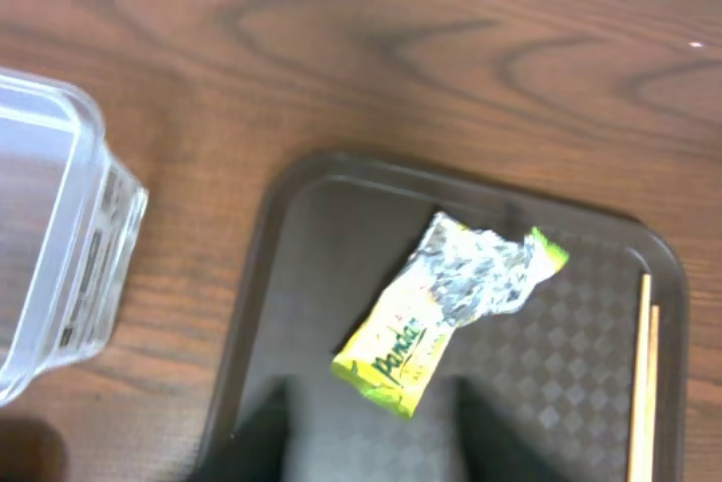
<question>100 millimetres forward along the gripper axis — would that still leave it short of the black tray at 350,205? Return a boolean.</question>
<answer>True</answer>
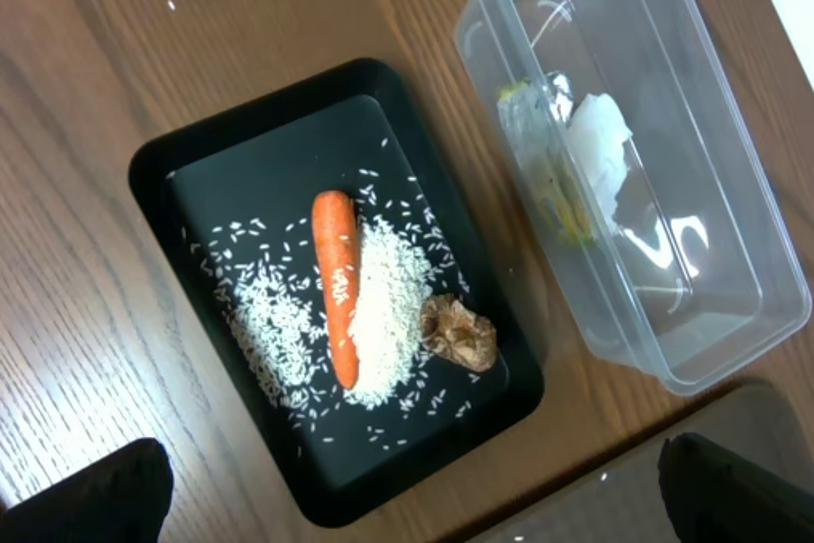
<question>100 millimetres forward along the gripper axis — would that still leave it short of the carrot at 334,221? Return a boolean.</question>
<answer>True</answer>
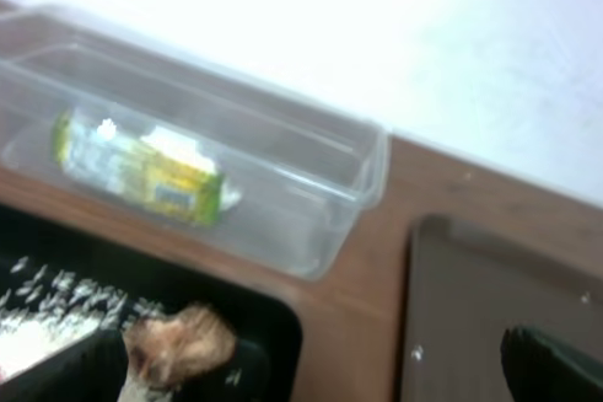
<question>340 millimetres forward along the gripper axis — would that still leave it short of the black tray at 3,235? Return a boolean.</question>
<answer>False</answer>
